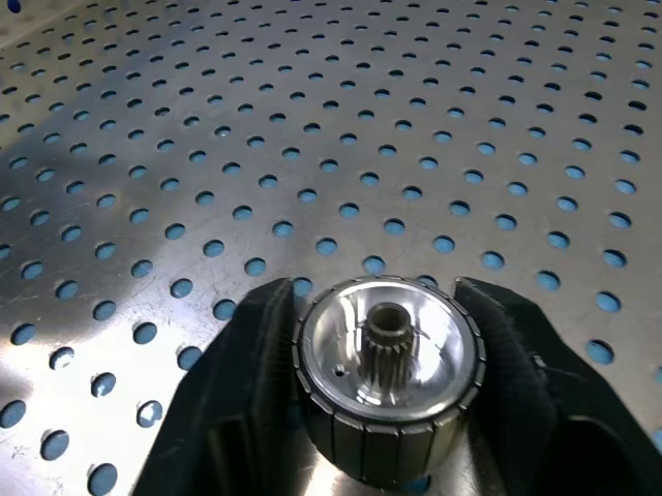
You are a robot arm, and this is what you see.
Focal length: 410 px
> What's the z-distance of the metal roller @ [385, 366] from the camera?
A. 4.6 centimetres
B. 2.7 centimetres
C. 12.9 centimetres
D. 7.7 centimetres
D. 7.7 centimetres
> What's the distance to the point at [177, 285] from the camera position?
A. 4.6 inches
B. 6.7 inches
A. 4.6 inches
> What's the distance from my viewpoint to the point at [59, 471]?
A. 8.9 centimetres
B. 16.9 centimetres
A. 8.9 centimetres
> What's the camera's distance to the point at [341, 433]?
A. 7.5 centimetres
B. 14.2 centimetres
A. 7.5 centimetres
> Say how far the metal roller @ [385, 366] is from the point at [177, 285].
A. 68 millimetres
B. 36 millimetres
A. 68 millimetres
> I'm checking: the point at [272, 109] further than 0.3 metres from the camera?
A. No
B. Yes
A. No
